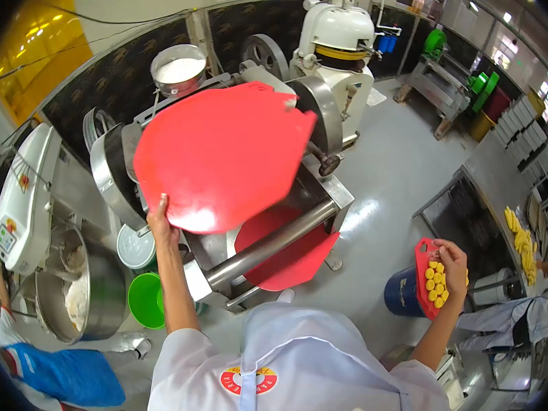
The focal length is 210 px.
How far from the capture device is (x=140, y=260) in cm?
88.3

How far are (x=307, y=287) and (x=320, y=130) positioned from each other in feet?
3.14

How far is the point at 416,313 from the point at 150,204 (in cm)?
153.8

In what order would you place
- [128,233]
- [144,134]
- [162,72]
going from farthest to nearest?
[128,233] > [162,72] > [144,134]

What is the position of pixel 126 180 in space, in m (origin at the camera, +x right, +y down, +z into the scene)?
(-0.558, -0.092, 0.648)

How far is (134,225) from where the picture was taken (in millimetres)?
658

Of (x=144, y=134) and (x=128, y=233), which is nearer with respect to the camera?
(x=144, y=134)

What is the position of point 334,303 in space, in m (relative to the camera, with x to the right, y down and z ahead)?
(0.342, 0.562, 1.072)

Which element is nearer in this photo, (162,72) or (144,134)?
(144,134)

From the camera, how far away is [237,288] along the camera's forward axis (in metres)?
0.99

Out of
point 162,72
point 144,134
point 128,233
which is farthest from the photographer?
point 128,233

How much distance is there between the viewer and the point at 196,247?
3.476ft

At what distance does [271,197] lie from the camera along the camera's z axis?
0.49 metres

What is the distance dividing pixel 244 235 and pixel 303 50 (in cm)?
117.0

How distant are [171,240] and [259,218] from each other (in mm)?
691

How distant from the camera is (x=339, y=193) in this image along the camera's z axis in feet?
2.63

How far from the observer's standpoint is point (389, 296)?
1190 millimetres

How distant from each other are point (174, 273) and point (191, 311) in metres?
0.09

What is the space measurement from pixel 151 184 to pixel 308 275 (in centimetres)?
76.3

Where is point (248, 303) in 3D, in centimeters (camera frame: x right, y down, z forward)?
(-18.1, 68.9, 135.3)

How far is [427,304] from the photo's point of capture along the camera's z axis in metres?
0.79

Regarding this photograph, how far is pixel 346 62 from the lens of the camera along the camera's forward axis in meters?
1.09
